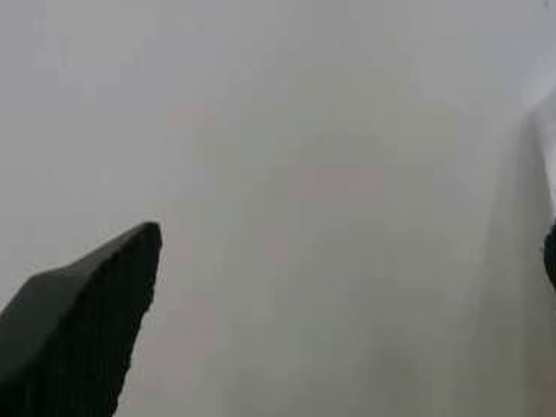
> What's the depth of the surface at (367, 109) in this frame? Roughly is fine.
14in.
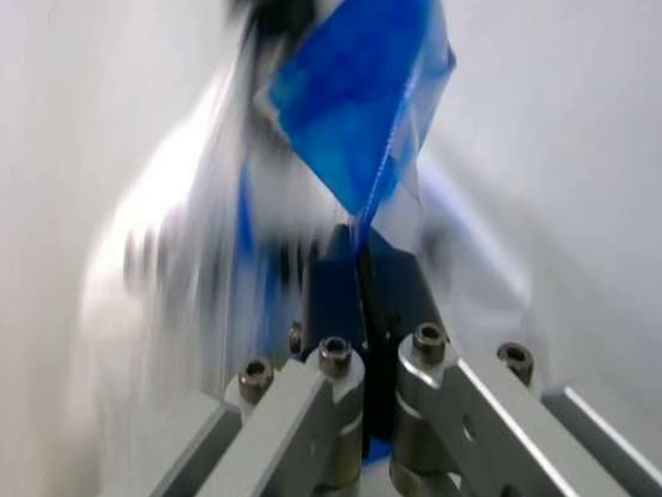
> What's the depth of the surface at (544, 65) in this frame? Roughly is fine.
9in.
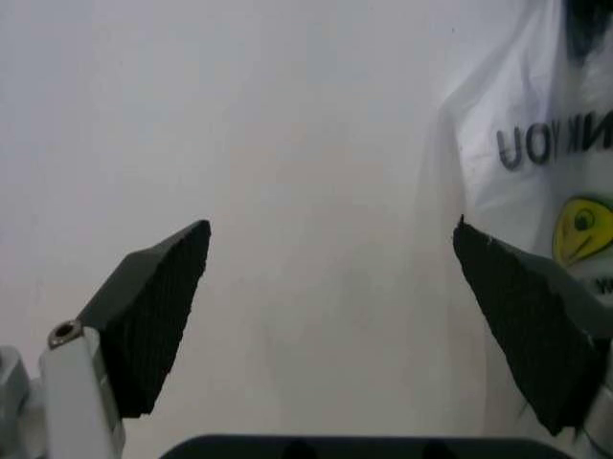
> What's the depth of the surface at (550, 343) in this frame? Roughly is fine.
3in.
